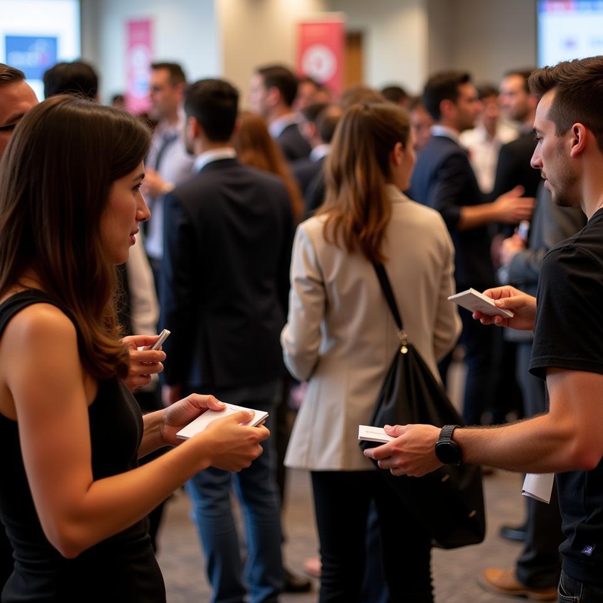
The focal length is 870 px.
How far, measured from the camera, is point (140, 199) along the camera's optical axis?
1.56m

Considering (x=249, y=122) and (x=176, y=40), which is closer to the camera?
(x=249, y=122)

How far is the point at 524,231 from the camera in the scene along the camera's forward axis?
10.9 ft

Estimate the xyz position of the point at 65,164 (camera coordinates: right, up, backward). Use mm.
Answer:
(-362, 211, -1340)

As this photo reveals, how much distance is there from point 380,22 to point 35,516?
35.1 feet

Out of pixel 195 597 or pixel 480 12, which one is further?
pixel 480 12

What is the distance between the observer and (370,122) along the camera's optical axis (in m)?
2.44

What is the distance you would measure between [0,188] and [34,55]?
5.21 m

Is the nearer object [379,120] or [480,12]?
[379,120]

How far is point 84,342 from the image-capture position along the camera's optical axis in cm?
132

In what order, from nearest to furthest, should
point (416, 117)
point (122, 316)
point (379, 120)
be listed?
point (379, 120), point (122, 316), point (416, 117)

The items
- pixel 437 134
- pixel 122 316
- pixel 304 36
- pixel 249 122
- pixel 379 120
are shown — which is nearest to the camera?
pixel 379 120

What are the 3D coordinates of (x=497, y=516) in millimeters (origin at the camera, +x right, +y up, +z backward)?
(923, -1015, -4101)

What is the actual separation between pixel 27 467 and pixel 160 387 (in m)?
2.74

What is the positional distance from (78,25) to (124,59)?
2951mm

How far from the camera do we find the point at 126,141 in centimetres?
141

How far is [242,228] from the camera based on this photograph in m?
3.02

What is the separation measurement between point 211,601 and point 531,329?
5.29ft

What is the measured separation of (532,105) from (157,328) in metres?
2.86

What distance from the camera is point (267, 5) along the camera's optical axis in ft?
31.8

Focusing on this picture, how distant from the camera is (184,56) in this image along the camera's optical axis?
9.29 m

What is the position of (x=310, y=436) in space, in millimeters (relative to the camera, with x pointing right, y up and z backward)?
(26, -383, -2475)

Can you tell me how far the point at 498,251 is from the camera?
5.76m
